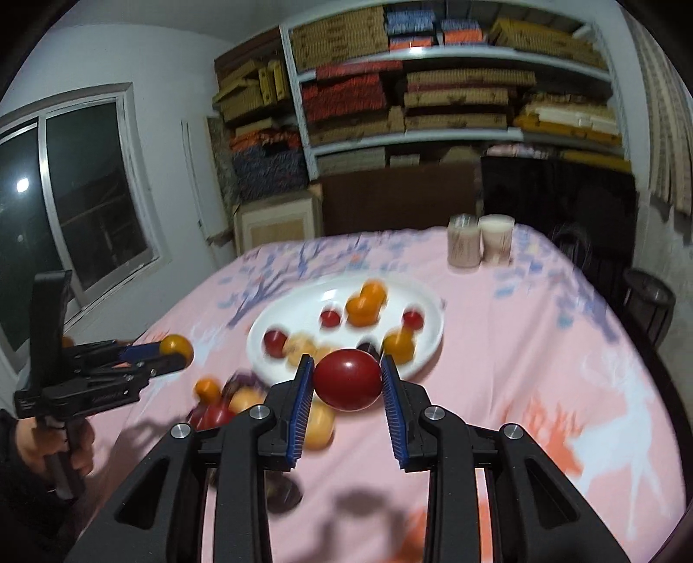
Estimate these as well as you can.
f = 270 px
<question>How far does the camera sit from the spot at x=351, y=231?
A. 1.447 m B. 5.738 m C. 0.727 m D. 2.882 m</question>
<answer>A. 1.447 m</answer>
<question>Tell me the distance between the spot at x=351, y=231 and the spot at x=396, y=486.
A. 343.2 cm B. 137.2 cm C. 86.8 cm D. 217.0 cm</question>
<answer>B. 137.2 cm</answer>
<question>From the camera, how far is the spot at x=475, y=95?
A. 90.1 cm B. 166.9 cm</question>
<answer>A. 90.1 cm</answer>
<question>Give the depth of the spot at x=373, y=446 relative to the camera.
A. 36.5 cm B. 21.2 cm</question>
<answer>B. 21.2 cm</answer>
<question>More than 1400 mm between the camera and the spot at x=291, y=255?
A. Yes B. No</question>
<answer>B. No</answer>
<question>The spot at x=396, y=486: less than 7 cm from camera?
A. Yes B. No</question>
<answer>B. No</answer>
